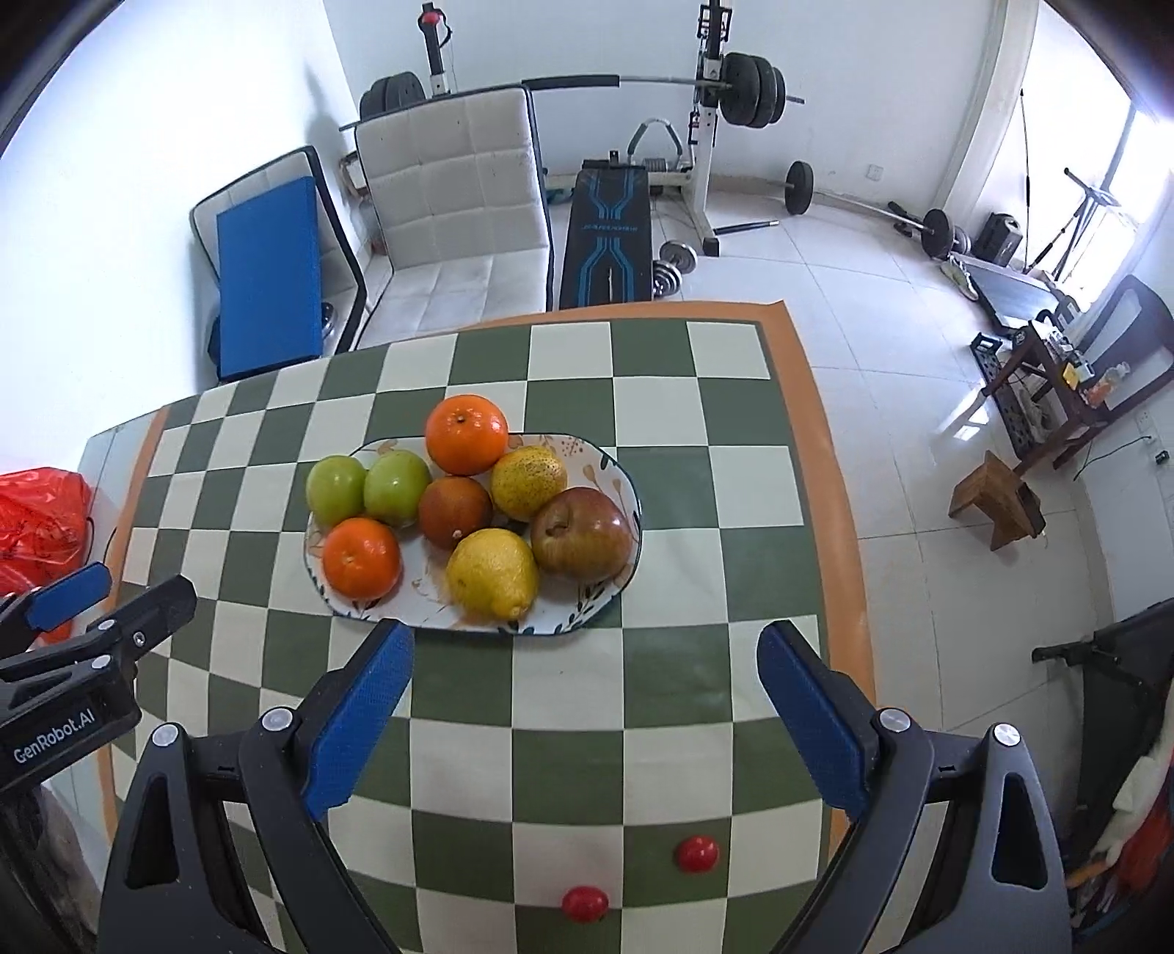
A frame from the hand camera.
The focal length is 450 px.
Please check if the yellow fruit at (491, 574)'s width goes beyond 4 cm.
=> yes
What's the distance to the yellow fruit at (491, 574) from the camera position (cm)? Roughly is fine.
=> 27 cm
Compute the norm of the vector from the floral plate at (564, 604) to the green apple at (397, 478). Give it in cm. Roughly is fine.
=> 15 cm
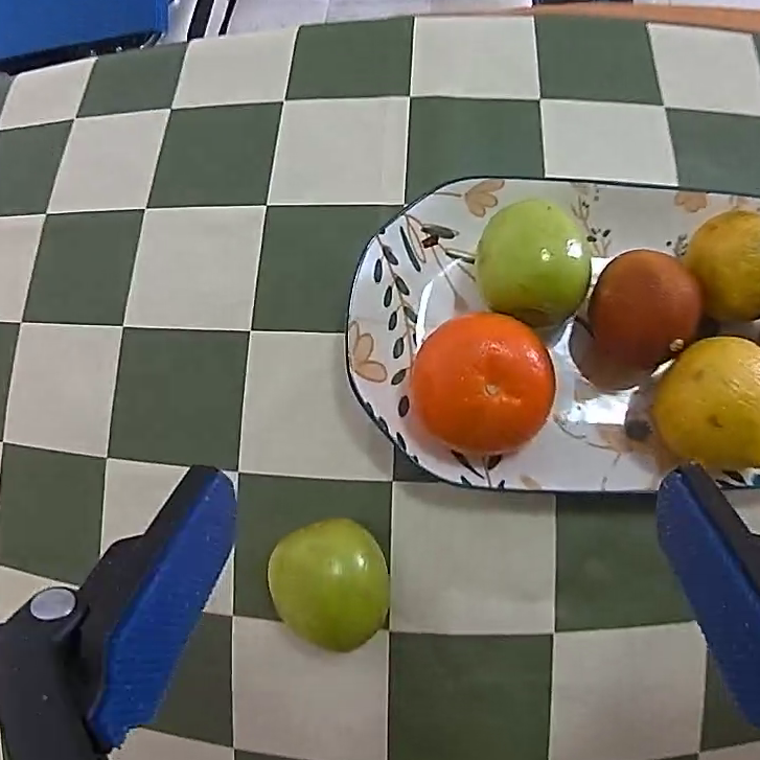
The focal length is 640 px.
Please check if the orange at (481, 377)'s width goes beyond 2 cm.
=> yes
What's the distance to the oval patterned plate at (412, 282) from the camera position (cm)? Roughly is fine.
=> 32 cm
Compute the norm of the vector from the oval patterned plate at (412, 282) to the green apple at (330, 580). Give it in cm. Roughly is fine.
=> 15 cm
